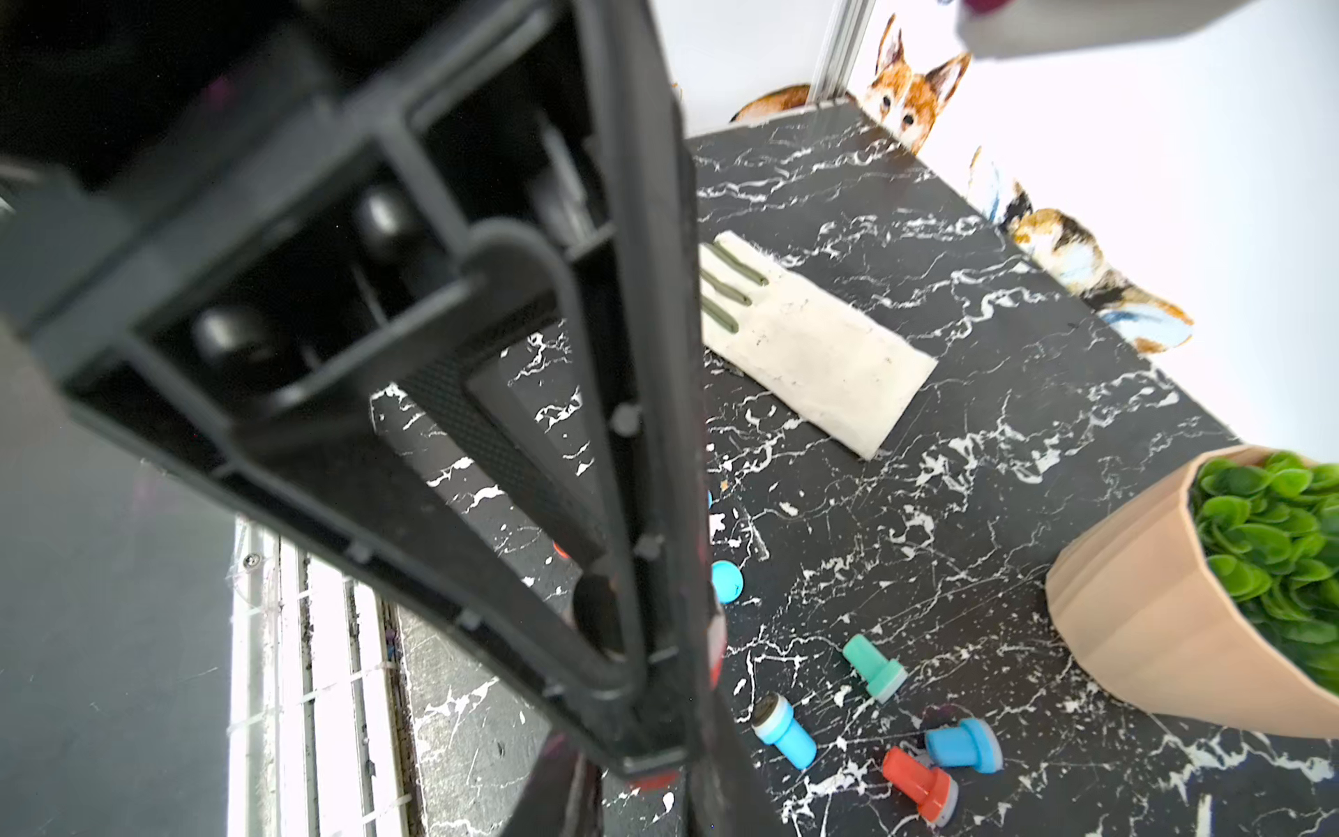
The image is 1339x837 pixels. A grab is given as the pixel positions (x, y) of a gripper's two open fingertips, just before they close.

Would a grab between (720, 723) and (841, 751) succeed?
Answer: Yes

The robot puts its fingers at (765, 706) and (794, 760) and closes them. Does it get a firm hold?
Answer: No

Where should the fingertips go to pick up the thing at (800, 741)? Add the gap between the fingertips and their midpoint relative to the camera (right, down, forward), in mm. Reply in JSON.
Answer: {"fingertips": [[754, 764], [803, 703]], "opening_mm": 46, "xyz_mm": [80, 178, 288]}

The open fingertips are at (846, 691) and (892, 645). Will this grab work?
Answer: Yes

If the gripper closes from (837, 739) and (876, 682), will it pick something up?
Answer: No

